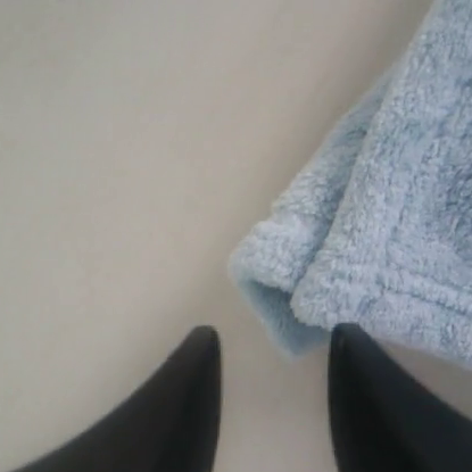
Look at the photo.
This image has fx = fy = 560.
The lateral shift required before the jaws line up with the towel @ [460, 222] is 5.1 cm to the right.
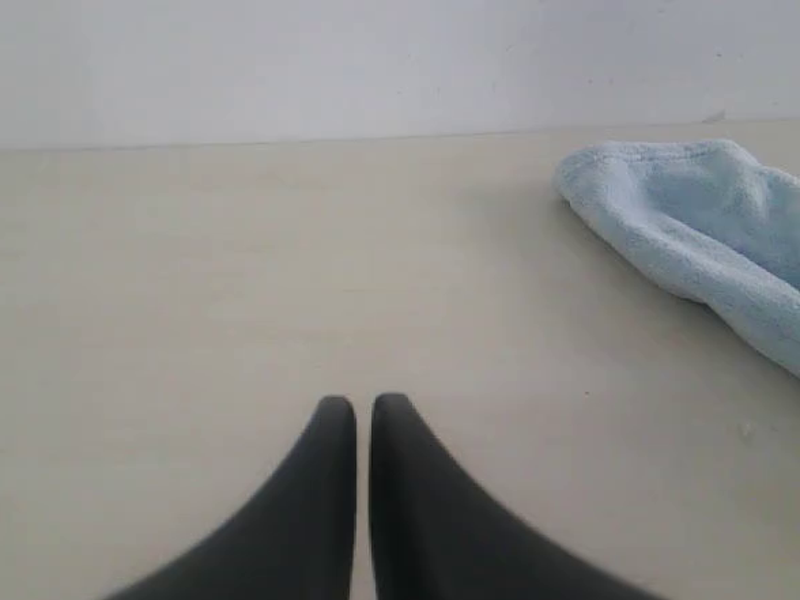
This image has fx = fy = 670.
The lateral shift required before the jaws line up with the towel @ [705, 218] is 22.9 cm to the right.
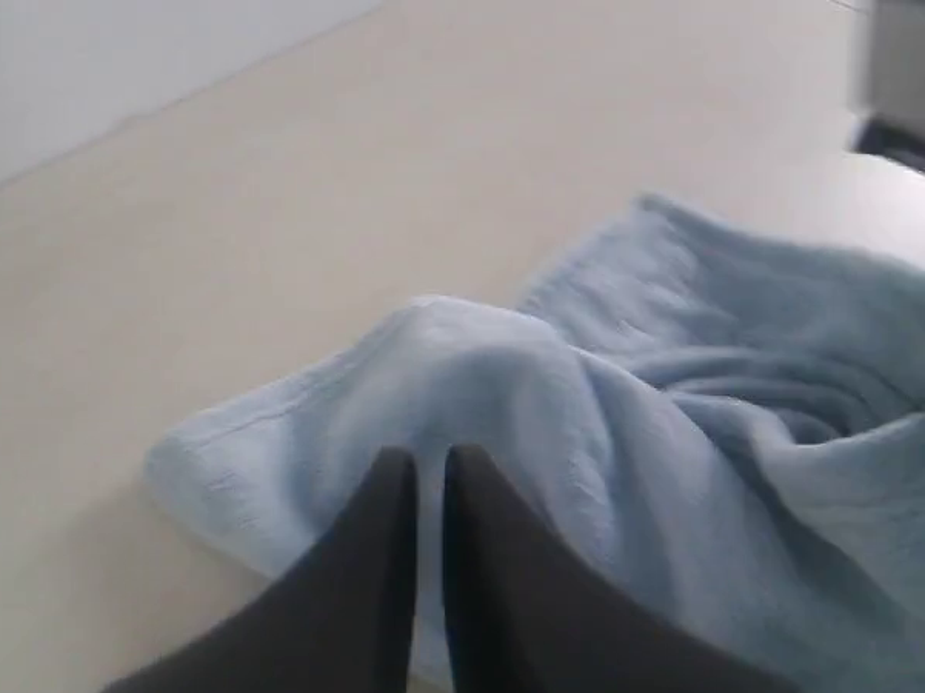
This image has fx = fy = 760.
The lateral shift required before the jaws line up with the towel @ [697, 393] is 13.2 cm to the right.
